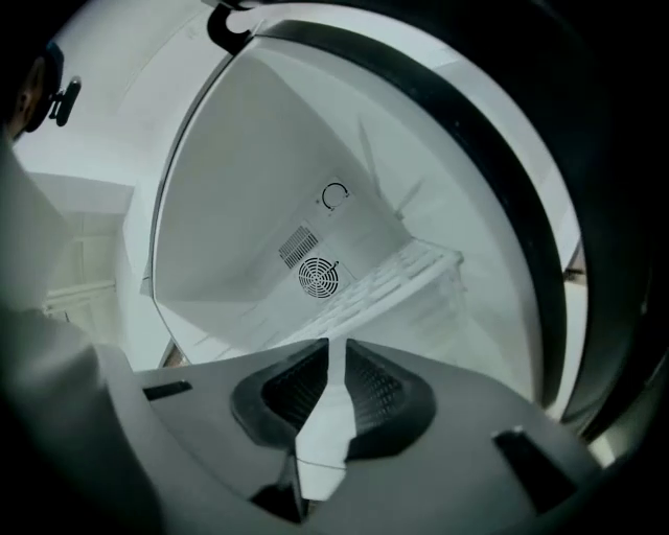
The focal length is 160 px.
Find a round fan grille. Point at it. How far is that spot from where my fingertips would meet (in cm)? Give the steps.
Where the fingertips would meet: at (325, 338), depth ≈ 10.7 cm
Round fan grille: at (317, 277), depth ≈ 29.1 cm
Ahead = object depth - fingertip depth = 29.1 - 10.7 = 18.4 cm
Right of the fingertips ≈ -2.6 cm
Down from the fingertips ≈ -2.9 cm
Distance = √(ahead² + right² + down²) = √(18.4² + (-2.6)² + (-2.9)²) = 18.8 cm
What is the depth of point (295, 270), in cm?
30.7
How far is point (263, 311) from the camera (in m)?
0.348
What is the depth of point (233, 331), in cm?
26.7
